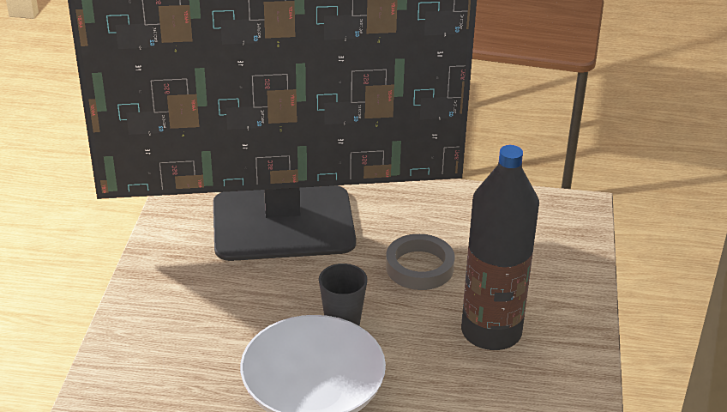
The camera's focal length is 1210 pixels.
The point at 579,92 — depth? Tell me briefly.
The camera sees the point at 579,92 at a depth of 3.29 meters.
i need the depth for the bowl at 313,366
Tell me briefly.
The bowl at 313,366 has a depth from the camera of 1.67 meters.
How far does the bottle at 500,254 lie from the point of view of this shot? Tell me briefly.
From the lens, the bottle at 500,254 is about 1.60 meters away.
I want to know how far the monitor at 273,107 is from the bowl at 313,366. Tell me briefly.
The distance from the monitor at 273,107 to the bowl at 313,366 is 0.39 meters.
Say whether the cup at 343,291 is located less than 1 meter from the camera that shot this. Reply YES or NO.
NO.
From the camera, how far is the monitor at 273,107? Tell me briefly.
The monitor at 273,107 is at a depth of 1.79 meters.
